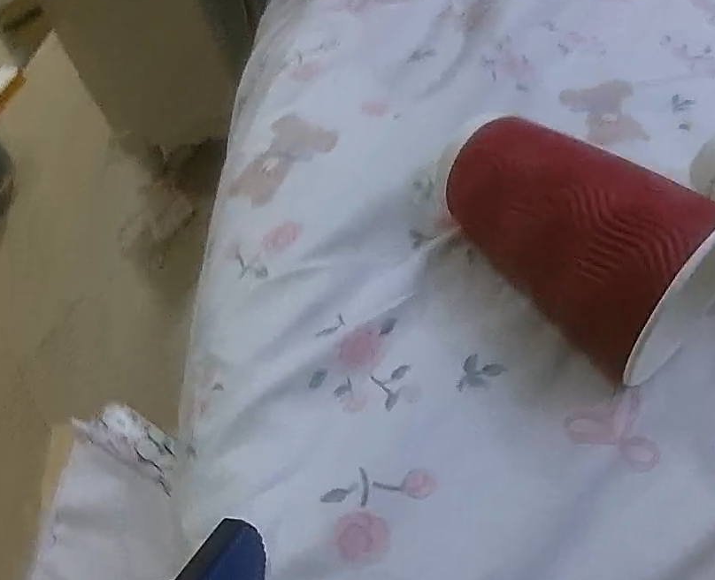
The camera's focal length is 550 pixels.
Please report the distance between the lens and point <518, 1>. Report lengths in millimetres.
Maybe 375 millimetres.

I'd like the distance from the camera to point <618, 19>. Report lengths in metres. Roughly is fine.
Around 0.37 metres.

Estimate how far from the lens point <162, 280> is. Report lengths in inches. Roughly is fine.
Looks like 36 inches.

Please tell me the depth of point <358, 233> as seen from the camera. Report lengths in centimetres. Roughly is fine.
Close to 26 centimetres.

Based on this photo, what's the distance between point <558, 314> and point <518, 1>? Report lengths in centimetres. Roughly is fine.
It's about 29 centimetres.

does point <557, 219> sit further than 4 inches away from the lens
Yes

